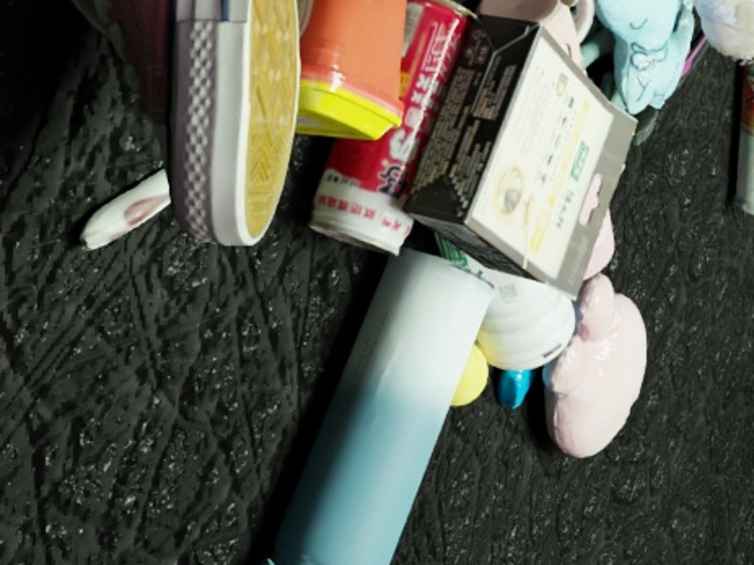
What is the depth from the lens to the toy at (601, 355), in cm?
106.5
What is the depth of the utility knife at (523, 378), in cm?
104.9
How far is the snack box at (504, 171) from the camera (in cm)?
80.4
